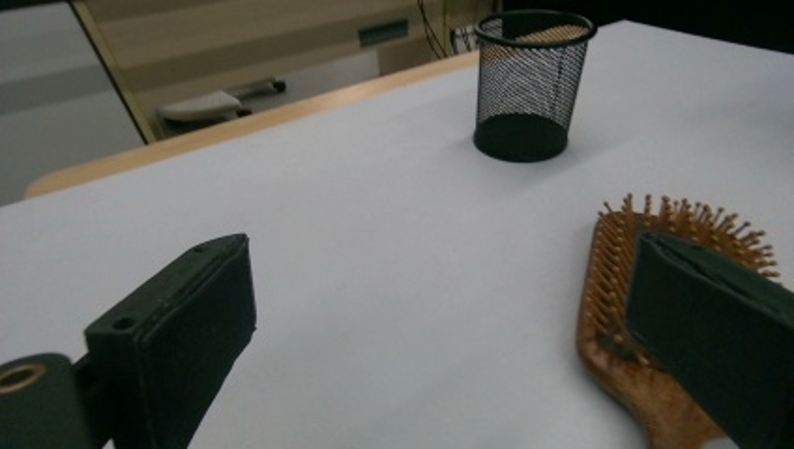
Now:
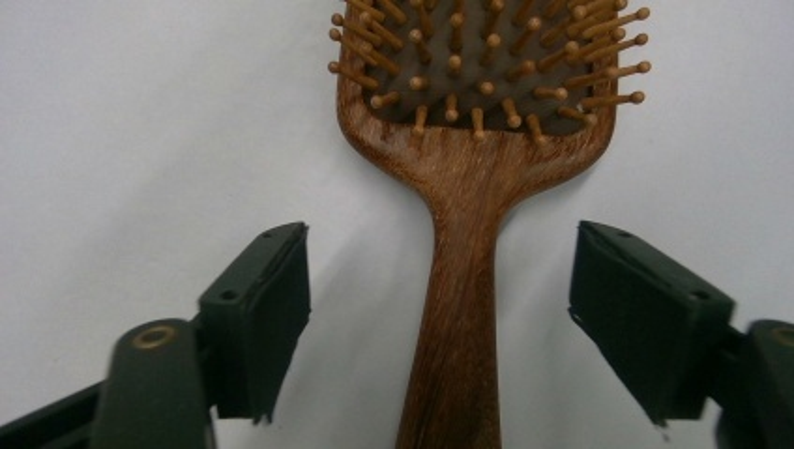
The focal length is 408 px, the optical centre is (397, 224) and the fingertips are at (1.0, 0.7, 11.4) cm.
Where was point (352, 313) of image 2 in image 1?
out of view
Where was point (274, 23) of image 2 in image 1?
[529, 287]
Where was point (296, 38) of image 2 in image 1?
[540, 299]
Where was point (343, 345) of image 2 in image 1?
out of view
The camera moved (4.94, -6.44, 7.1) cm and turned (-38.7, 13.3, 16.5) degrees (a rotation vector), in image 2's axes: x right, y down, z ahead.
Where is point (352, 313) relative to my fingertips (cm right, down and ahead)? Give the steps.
In image 1: out of view, so can't triangulate
Estimated depth ≈ 12.3 cm
Right of the camera = (x − centre x) × depth / focal length = (352 − 397) × 12.3 / 408 = -1.4 cm
Down from the camera = (y − centre y) × depth / focal length = (313 − 224) × 12.3 / 408 = 2.7 cm
From the fingertips = (right, down, depth) − fingertips = (-1.4, 2.7, 12.3) − (1.0, 0.7, 11.4) = (-2.4, 2.0, 0.9) cm
Would the fingertips close on that exact spot? no
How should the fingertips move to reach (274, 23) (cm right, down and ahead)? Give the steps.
In image 1: (529, 287)
Lens distortion: small
Corrected for the turn = (529, 287) rotated by (38.7, -13.3, -16.5) degrees = (410, -37)
Shift in x = 410 − 274 = 136 px
Pixels from centre = 410 − 397 = 13 px
Depth = (focal length × move right − pixels from centre × move ahead) / shift = (408 × 4.94 − 13 × 7.1) / 136 = (2015.52 − 92.3) / 136 = 1923.22 / 136 = 14.1 cm
Right of the camera = (x − centre x) × depth / focal length = (274 − 397) × 14.1 / 408 = -4.3 cm
Down from the camera = (y − centre y) × depth / focal length = (23 − 224) × 14.1 / 408 = -6.9 cm
From the fingertips = (right, down, depth) − fingertips = (-4.3, -6.9, 14.1) − (1.0, 0.7, 11.4) = (-5.3, -7.6, 2.7) cm
Would the fingertips close on that exact spot? no
